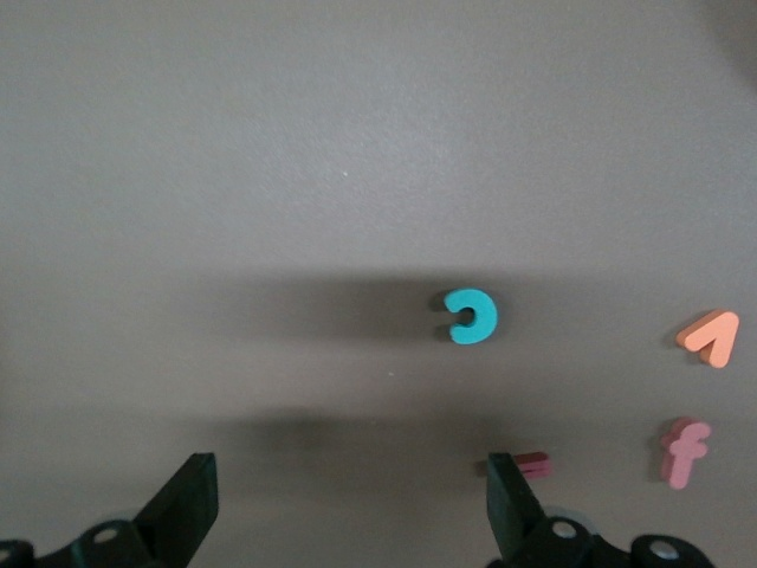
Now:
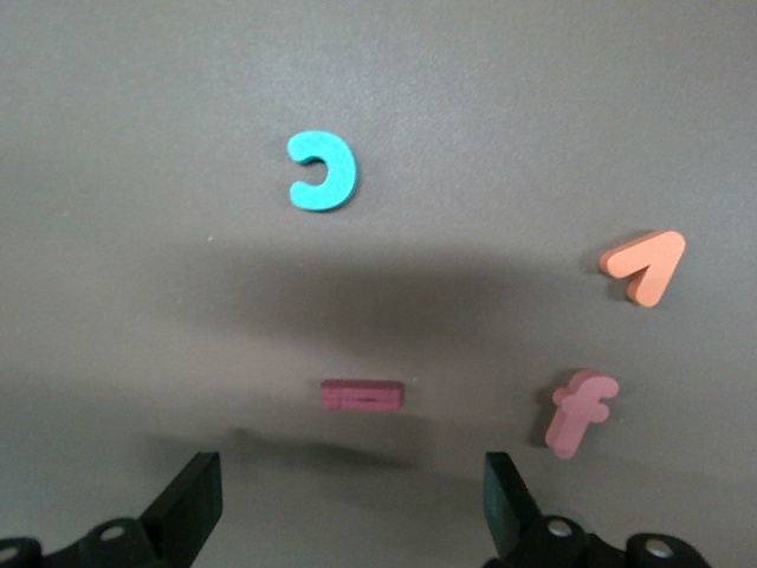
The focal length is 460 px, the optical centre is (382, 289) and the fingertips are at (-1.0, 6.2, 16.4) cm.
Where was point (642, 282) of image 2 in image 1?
[712, 350]
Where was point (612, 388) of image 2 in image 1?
[705, 431]
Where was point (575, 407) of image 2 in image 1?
[680, 449]
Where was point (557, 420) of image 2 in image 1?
[668, 460]
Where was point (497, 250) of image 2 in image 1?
[601, 345]
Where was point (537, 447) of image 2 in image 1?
[655, 482]
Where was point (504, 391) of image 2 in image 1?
[622, 444]
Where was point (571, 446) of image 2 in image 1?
[683, 478]
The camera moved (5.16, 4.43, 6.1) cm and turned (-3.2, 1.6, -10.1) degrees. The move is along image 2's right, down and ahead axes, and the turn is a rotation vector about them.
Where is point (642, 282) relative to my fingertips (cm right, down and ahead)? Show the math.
In image 1: (712, 350)
Lens distortion: small
Without the rotation = (712, 350) rotated by (3.2, -1.6, 10.1) degrees = (677, 377)
Disparity in y = 377 - 282 = 95 px
Pixels from centre = 377 - 289 = 88 px
Depth = (focal length × move down - pixels from centre × move ahead) / disparity = (460 × 4.43 - 88 × 6.1) / 95 = (2037.8 - 536.8) / 95 = 1501 / 95 = 15.8 cm
Right of the camera = (x - centre x) × depth / focal length = (642 - 382) × 15.8 / 460 = 8.9 cm
Down from the camera = (y - centre y) × depth / focal length = (282 - 289) × 15.8 / 460 = -0.2 cm
From the fingertips = (right, down, depth) - fingertips = (8.9, -0.2, 15.8) - (-1.0, 6.2, 16.4) = (9.9, -6.4, -0.6) cm
Between the fingers? no
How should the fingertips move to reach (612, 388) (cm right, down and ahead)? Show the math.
In image 1: (705, 431)
Lens distortion: small
Without the rotation = (705, 431) rotated by (3.2, -1.6, 10.1) degrees = (654, 452)
Disparity in y = 452 - 388 = 64 px
Pixels from centre = 452 - 289 = 163 px
Depth = (focal length × move down - pixels from centre × move ahead) / disparity = (460 × 4.43 - 163 × 6.1) / 64 = (2037.8 - 994.3) / 64 = 1043.5 / 64 = 16.3 cm
Right of the camera = (x - centre x) × depth / focal length = (612 - 382) × 16.3 / 460 = 8.2 cm
Down from the camera = (y - centre y) × depth / focal length = (388 - 289) × 16.3 / 460 = 3.5 cm
From the fingertips = (right, down, depth) - fingertips = (8.2, 3.5, 16.3) - (-1.0, 6.2, 16.4) = (9.2, -2.7, -0.1) cm
Between the fingers? no
